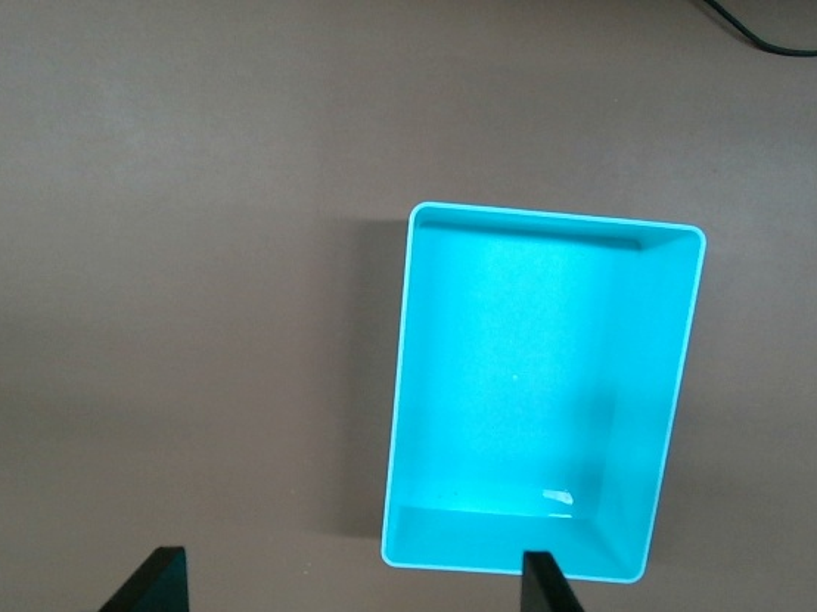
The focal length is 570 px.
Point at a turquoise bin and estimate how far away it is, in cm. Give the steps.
Pixel: (546, 323)
Opposite edges: (396, 382), (674, 406)
Apparent size = √((674 − 396)² + (406 − 382)²) = 279 px
Physical size ≈ 25.8 cm
Depth = focal length × physical size / apparent size = 570 × 25.8 / 279 = 52.7 cm
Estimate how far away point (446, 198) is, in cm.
55.1
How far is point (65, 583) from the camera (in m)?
0.63
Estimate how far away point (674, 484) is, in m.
0.61
